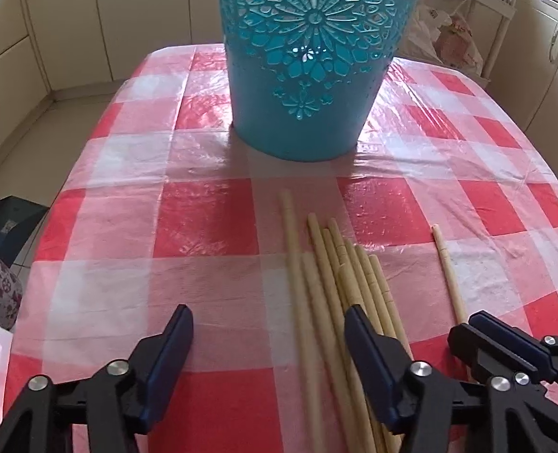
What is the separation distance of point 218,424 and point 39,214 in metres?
0.882

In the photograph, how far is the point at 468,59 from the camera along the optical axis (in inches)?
26.75

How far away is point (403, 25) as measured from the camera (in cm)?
13.1

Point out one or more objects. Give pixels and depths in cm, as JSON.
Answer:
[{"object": "checked table", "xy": [197, 426], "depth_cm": 9.7}, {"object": "single chopstick", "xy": [448, 269], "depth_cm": 15.6}, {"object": "turquoise cut-out bucket", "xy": [307, 68], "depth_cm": 14.2}]

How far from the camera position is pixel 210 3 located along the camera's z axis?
0.767 m

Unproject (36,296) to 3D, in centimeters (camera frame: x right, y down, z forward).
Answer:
(-13.2, 3.7, 11.7)

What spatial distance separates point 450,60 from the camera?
28.74 inches

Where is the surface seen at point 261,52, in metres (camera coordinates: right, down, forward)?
(-0.008, -0.096, 0.141)

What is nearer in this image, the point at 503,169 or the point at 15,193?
the point at 503,169

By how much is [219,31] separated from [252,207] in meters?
0.985

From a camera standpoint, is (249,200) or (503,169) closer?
(249,200)

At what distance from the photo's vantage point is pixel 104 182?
17.2 centimetres

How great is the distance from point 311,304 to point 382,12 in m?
0.153

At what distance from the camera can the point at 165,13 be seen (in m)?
0.783

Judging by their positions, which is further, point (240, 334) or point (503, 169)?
point (503, 169)

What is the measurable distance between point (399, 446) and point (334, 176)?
0.165 metres

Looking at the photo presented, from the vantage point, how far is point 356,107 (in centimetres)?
17.2

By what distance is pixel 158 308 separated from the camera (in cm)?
12.7
